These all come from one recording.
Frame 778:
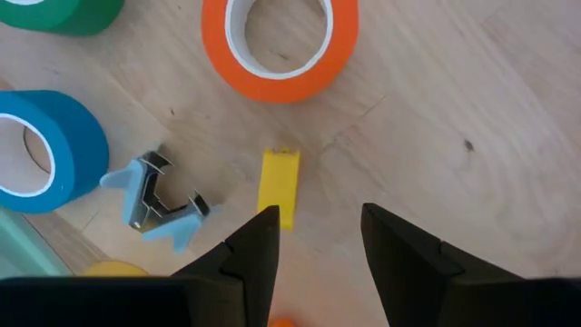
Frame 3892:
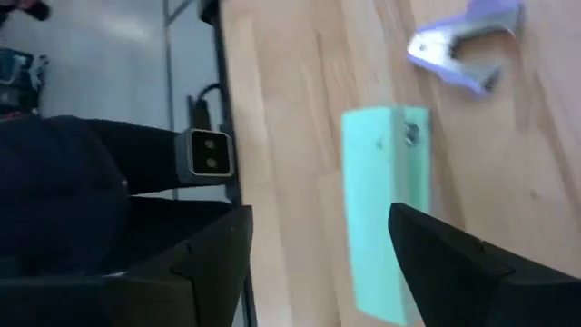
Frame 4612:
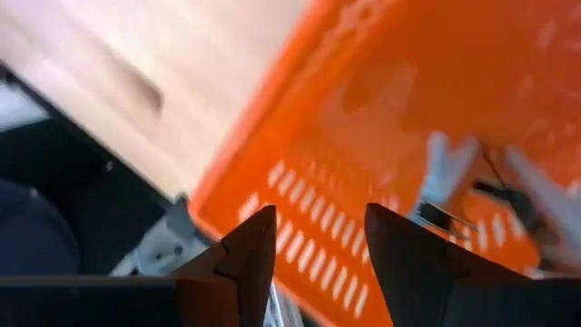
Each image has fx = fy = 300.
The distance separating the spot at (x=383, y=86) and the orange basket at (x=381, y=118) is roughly 1.4cm.
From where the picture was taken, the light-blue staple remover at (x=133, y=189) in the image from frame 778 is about 14.4cm away.
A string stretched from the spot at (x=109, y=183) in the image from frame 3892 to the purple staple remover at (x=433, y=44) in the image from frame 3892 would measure 59.5cm.
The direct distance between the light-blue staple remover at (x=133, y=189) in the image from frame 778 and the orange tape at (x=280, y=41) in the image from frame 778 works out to 10.2cm.
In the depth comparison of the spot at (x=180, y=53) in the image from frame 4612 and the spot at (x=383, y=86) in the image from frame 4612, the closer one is the spot at (x=383, y=86) in the image from frame 4612.
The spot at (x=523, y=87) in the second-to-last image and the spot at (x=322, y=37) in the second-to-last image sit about 13.8cm from each other.
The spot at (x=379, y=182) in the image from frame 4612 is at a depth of 14.8cm.
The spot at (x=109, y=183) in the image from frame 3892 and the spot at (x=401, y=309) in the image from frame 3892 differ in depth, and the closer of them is the spot at (x=401, y=309) in the image from frame 3892.
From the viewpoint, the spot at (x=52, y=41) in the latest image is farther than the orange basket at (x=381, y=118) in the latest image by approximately 6.3cm.
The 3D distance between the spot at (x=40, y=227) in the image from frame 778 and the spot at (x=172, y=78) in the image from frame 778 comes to 13.5cm.
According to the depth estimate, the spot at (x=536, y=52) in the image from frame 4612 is 9.4cm from the camera.
